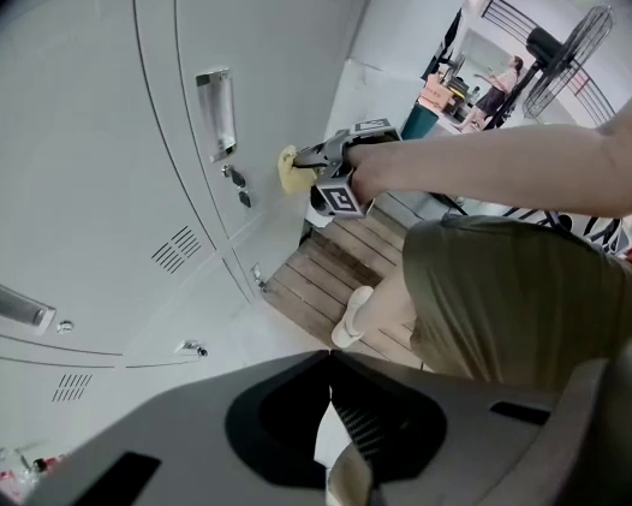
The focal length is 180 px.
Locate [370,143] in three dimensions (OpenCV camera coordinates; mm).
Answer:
(78, -162, 239)

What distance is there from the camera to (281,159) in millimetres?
319

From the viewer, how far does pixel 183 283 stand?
0.280m

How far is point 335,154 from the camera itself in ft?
0.792

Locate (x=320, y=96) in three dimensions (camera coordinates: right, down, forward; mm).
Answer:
(4, -285, 275)

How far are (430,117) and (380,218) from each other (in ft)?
3.516

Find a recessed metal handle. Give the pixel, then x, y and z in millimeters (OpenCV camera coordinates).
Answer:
(215, 113), at (-112, -155, 161)

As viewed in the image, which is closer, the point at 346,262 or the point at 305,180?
the point at 305,180

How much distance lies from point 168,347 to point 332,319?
57.0 cm

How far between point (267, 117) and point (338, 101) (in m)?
0.187

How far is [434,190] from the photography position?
0.173 metres

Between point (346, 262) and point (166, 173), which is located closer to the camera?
point (166, 173)

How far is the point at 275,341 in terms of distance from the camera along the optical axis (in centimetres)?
69.2

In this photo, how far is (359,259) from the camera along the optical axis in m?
0.761

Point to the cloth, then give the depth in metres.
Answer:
(290, 170), 0.339 metres

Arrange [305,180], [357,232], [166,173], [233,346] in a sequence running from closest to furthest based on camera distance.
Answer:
[166,173]
[305,180]
[233,346]
[357,232]

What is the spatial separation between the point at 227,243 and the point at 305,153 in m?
0.224

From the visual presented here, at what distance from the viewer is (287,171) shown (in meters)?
0.338

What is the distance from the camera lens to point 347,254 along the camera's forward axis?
2.545ft
